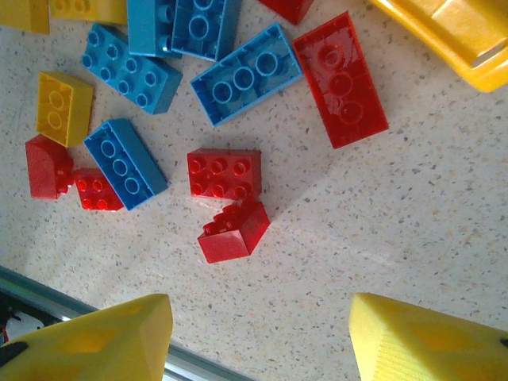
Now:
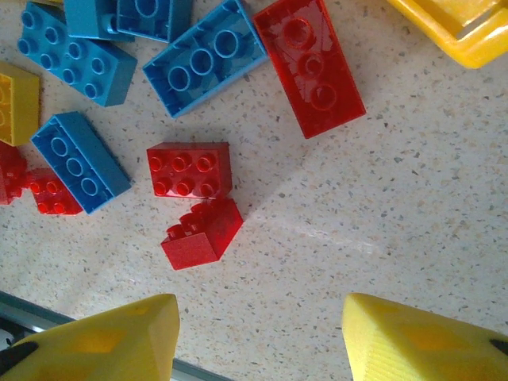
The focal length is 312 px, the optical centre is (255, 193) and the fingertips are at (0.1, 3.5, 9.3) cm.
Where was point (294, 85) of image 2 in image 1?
[323, 101]
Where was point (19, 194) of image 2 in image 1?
[66, 191]
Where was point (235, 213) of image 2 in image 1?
[263, 215]
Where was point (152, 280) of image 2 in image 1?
[180, 276]
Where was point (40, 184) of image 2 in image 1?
[87, 182]
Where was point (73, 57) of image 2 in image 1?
[129, 71]
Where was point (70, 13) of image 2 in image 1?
[132, 34]
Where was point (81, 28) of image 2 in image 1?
[140, 47]
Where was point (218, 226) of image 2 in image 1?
[249, 225]
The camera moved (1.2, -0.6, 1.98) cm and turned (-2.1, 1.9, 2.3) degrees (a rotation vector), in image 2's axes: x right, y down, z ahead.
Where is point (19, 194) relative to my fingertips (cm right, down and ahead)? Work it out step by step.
Match in image 1: (66, 191)
Lens distortion: small
With the camera's turn undone = (66, 191) rotated by (2.1, -1.9, -2.3) degrees = (51, 187)
Disparity in x = 51 − 19 = 32 px
Pixels from centre = 51 − 255 = -204 px
Depth = (focal length × move right − pixels from centre × move ahead) ÷ disparity = (312 × 1.2 − (-204) × 1.98) ÷ 32 = (374.4 − (-403.92)) ÷ 32 = 778.32 ÷ 32 = 24.3 cm
Right of the camera ≈ -18.6 cm
Down from the camera ≈ 0.1 cm
From the fingertips = (right, down, depth) − fingertips = (-18.6, 0.1, 24.3) − (0.1, 3.5, 9.3) = (-18.7, -3.4, 15.0) cm
If I closed now, would that point be between the fingertips? no
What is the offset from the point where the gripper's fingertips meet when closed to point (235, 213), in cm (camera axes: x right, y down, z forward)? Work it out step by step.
Match in image 1: (263, 215)
Lens distortion: small
With the camera's turn undone = (263, 215) rotated by (2.1, -1.9, -2.3) degrees = (253, 203)
Disparity in x = 253 − 235 = 18 px
Pixels from centre = 253 − 255 = -2 px
Depth = (focal length × move right − pixels from centre × move ahead) ÷ disparity = (312 × 1.2 − (-2) × 1.98) ÷ 18 = (374.4 − (-3.96)) ÷ 18 = 378.36 ÷ 18 = 21.0 cm
Right of the camera = (x − centre x) × depth ÷ focal length = (235 − 255) × 21.0 ÷ 312 = -1.3 cm
Down from the camera = (y − centre y) × depth ÷ focal length = (213 − 193) × 21.0 ÷ 312 = 1.3 cm
From the fingertips = (right, down, depth) − fingertips = (-1.3, 1.3, 21.0) − (0.1, 3.5, 9.3) = (-1.4, -2.2, 11.7) cm
If I closed now, would that point be between the fingertips? no
